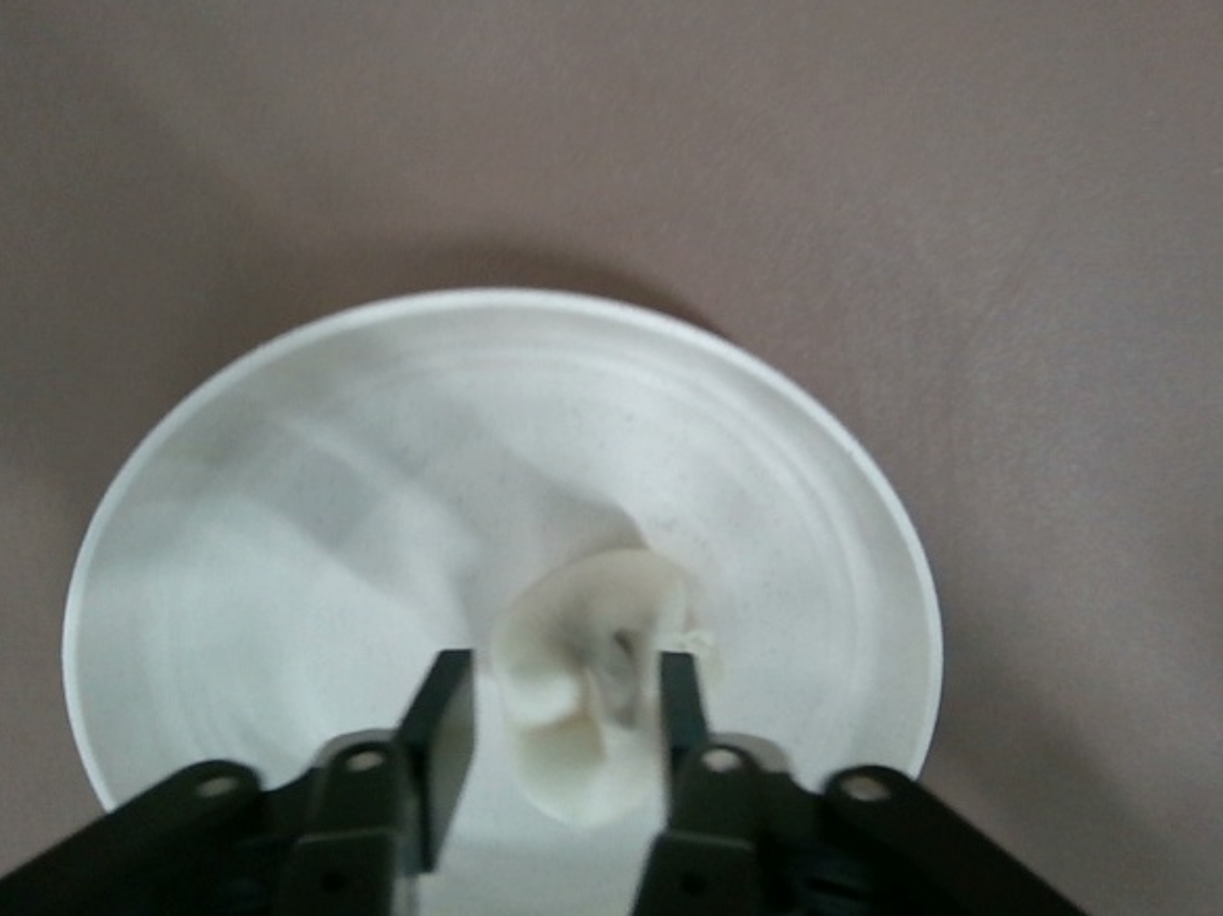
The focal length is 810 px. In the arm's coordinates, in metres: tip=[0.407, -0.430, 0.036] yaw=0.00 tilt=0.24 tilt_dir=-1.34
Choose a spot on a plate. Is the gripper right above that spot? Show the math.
Plate: at (297, 541)
Where the gripper would land: (563, 703)
Offset right in the picture ≈ -0.061 m
Offset up in the picture ≈ 0.028 m
Picture right, in the arm's axes = (cos(yaw), sin(yaw)) = (cos(0.00), sin(0.00)) = (1.000, 0.000)
Picture up, in the arm's axes = (-sin(yaw), cos(yaw)) = (0.000, 1.000)
Move = offset right × picture right + offset up × picture up = -0.061 × (1.000, 0.000) + 0.028 × (0.000, 1.000) = (-0.061, 0.028) m
Goal = tip + move = (0.407, -0.430) + (-0.061, 0.028) = (0.346, -0.402) m
Distance to move = √((-0.061)² + 0.028²) = 0.067 m
Lined up (within 0.02 m)? 0.067 ≥ 0.02, so no
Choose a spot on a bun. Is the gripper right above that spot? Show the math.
Bun: at (591, 635)
Where the gripper would land: (563, 703)
Offset right in the picture ≈ 0.006 m
Offset up in the picture ≈ 0.011 m
Picture right, in the arm's axes = (cos(yaw), sin(yaw)) = (cos(0.00), sin(0.00)) = (1.000, 0.000)
Picture up, in the arm's axes = (-sin(yaw), cos(yaw)) = (0.000, 1.000)
Move = offset right × picture right + offset up × picture up = 0.006 × (1.000, 0.000) + 0.011 × (0.000, 1.000) = (0.006, 0.011) m
Goal = tip + move = (0.407, -0.430) + (0.006, 0.011) = (0.413, -0.419) m
Distance to move = √(0.006² + 0.011²) = 0.013 m
Lined up (within 0.02 m)? 0.013 < 0.02, so yes
